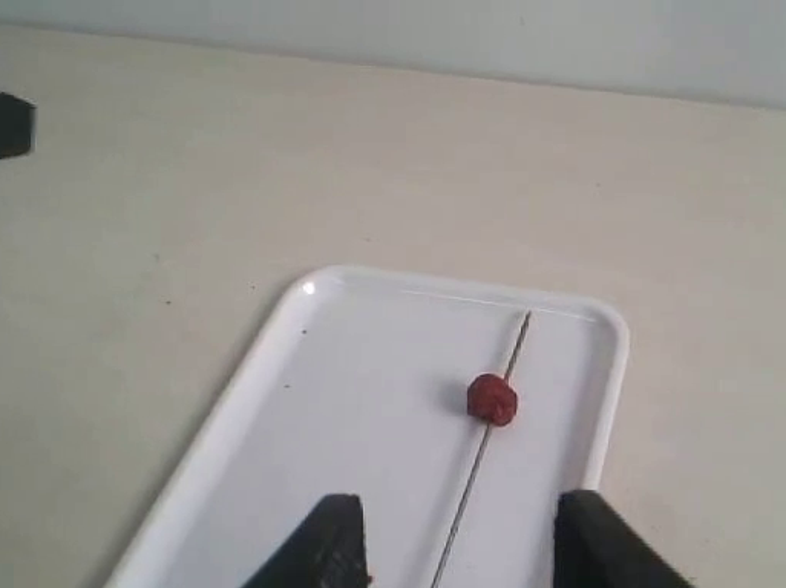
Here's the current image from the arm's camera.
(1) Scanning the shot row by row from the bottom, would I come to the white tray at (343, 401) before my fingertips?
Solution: no
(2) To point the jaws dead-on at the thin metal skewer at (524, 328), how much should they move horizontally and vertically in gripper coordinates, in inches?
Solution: 1.5 in right, 2.3 in down
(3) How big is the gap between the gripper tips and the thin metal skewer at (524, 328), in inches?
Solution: 10.8 in
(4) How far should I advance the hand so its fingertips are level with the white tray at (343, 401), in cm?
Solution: 24.5 cm
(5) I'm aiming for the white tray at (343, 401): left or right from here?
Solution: left
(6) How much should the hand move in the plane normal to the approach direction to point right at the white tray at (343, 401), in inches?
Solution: 2.1 in left, 3.5 in down
